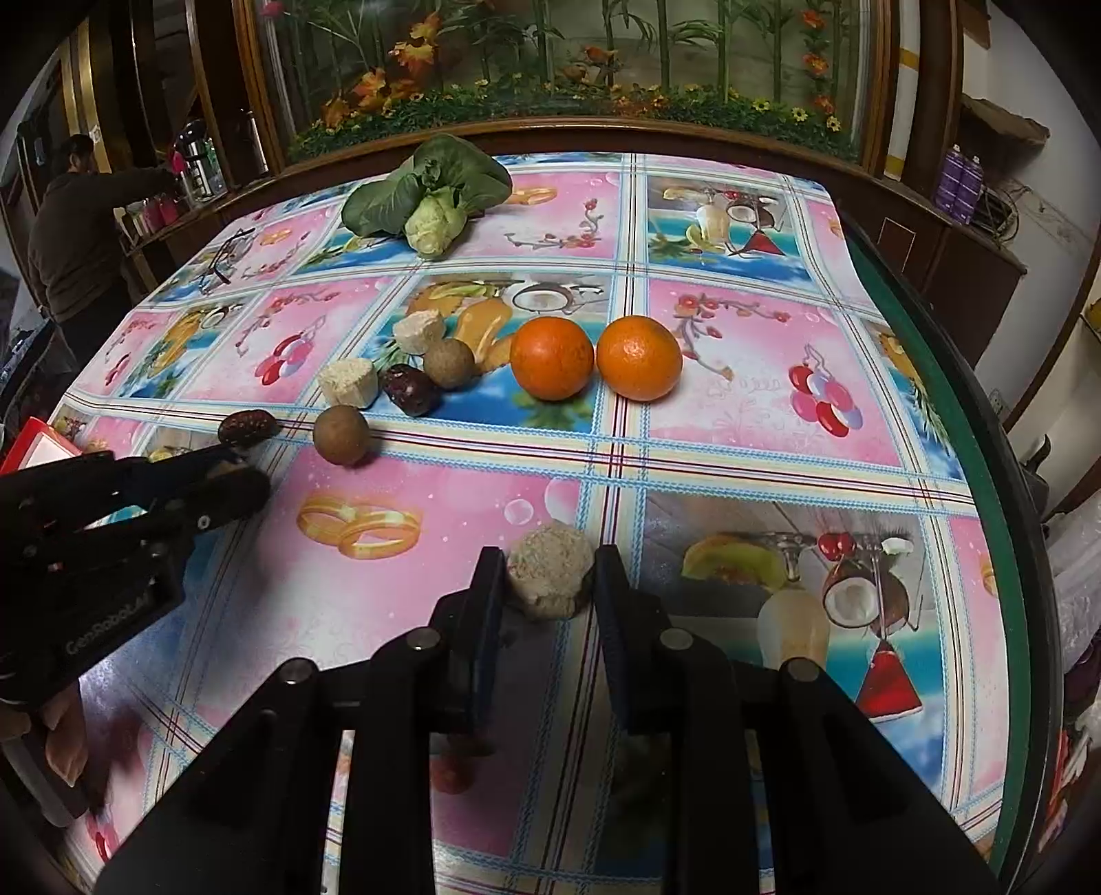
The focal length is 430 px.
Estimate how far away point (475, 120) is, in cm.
82.5
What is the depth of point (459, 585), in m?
0.121
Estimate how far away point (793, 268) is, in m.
0.236
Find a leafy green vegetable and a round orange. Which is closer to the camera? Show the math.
Leafy green vegetable: pixel (449, 182), depth ≈ 24.6 cm
Round orange: pixel (640, 361), depth ≈ 14.5 cm
Comparison: 14.5 < 24.6
Closer to the camera: round orange
